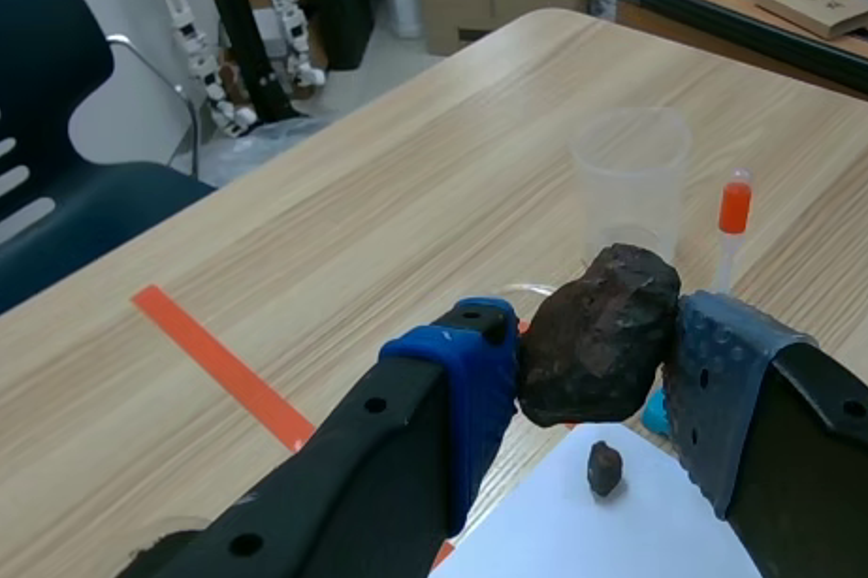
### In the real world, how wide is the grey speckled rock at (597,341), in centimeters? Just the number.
2.6

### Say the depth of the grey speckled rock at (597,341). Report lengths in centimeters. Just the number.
14.3

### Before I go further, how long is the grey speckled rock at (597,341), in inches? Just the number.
1.6

